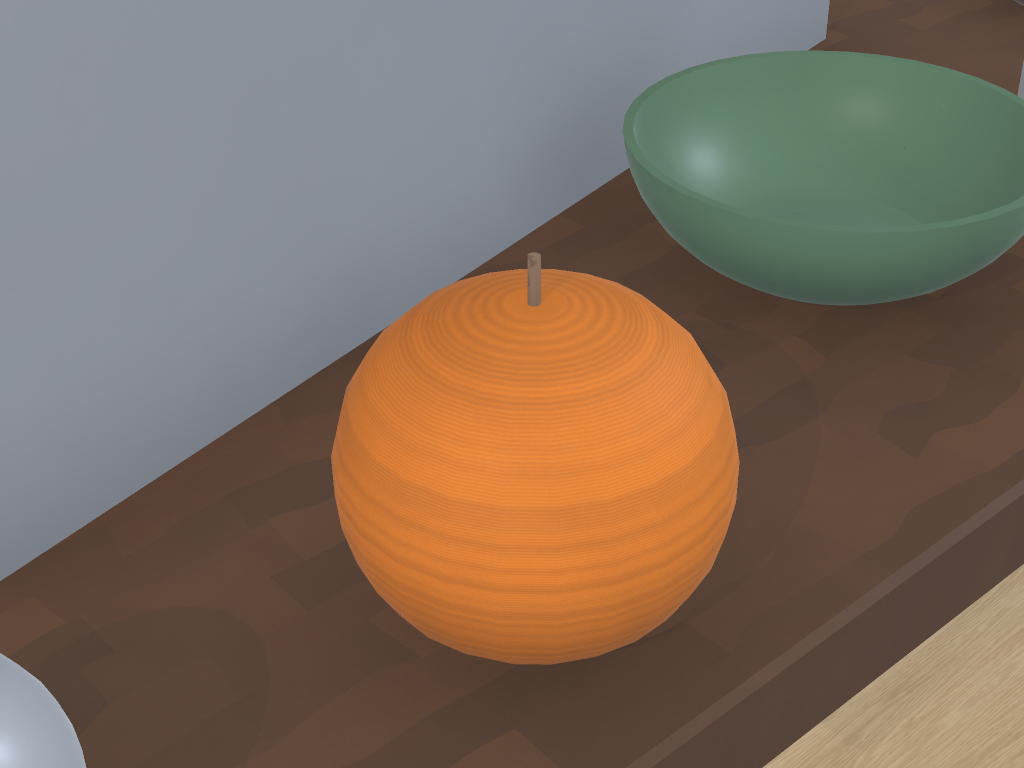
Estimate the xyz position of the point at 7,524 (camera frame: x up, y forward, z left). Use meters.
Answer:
(-0.031, 0.340, 0.110)

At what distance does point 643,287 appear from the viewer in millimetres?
448

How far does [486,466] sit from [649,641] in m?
0.072

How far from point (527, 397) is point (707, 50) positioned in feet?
0.945

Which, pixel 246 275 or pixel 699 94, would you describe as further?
pixel 699 94

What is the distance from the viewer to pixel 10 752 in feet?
0.782

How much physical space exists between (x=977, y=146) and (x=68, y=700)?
0.309 meters

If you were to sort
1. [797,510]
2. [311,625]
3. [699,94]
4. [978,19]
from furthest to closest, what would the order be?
[978,19] > [699,94] > [797,510] > [311,625]

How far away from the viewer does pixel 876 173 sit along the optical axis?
486mm

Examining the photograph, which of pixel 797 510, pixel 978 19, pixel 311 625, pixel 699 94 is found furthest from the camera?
pixel 978 19

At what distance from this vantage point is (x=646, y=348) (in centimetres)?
28.9

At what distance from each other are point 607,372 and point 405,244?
156mm

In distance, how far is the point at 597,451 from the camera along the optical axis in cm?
27.6

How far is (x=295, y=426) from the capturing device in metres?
0.392

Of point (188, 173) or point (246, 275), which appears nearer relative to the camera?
point (188, 173)

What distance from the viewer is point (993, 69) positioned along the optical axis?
0.581 m

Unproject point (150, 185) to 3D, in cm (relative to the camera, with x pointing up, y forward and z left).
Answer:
(4.4, 34.2, 7.9)

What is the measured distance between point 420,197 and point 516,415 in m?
0.162

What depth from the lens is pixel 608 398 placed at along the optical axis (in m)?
0.279

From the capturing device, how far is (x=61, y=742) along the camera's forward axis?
25.0 cm

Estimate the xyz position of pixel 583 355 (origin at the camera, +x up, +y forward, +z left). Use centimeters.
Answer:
(0.5, 28.3, -1.3)

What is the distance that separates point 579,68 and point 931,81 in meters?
0.109
